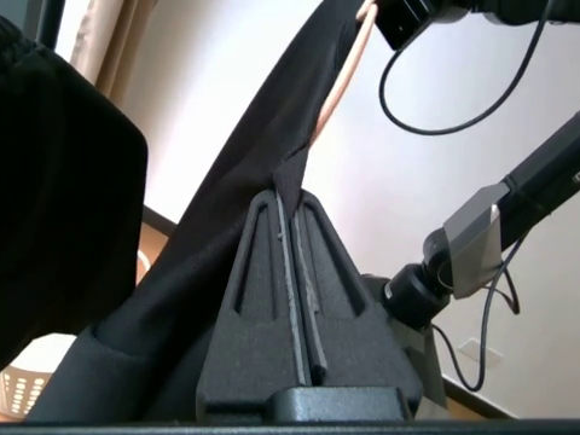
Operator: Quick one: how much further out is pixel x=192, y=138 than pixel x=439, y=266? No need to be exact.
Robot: 3 ft
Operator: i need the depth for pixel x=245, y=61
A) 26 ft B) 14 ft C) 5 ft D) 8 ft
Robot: C)
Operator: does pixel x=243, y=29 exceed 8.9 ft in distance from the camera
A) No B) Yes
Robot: A)
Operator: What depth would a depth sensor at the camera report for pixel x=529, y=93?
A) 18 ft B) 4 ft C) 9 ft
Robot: B)
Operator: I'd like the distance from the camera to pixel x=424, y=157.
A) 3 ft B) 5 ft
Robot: B)
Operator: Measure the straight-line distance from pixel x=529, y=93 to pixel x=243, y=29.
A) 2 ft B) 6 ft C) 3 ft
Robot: C)
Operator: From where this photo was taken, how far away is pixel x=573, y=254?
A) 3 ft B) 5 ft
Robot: B)
